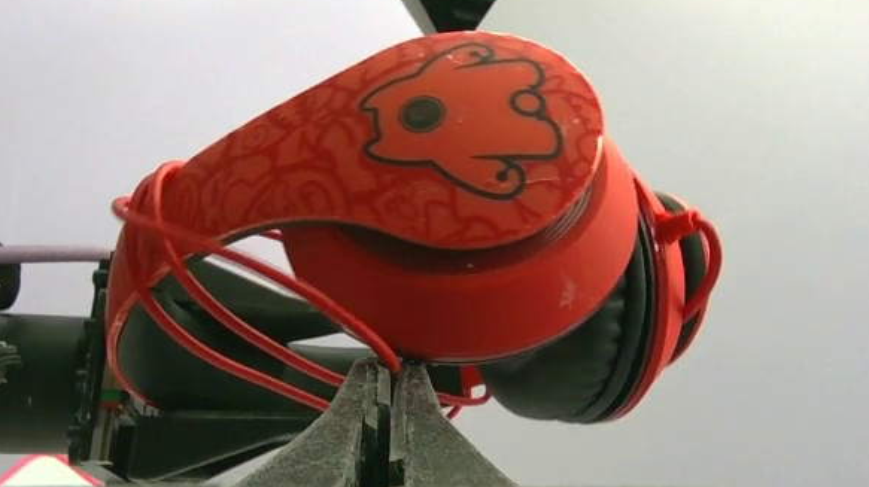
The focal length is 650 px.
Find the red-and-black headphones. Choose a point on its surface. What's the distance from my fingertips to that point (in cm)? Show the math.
Where the fingertips would meet: pixel (394, 373), depth ≈ 14.9 cm
Red-and-black headphones: pixel (491, 250), depth ≈ 12.7 cm
Ahead = object depth - fingertip depth = 12.7 - 14.9 = -2.2 cm
Right of the fingertips ≈ 2.0 cm
Down from the fingertips ≈ -2.7 cm
Total distance = √(ahead² + right² + down²) = √((-2.2)² + 2.0² + (-2.7)²) = 4.0 cm
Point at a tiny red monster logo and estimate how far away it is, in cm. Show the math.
Position in the image: (464, 124)
Opposite edges: (380, 85), (563, 146)
Apparent size = √((563 - 380)² + (146 - 85)²) = 193 px
Actual size ≈ 4.1 cm
Depth = focal length × actual size / apparent size = 650 × 4.1 / 193 = 13.8 cm
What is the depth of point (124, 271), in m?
0.170
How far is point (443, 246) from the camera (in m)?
0.122
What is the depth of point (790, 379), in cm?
57.9
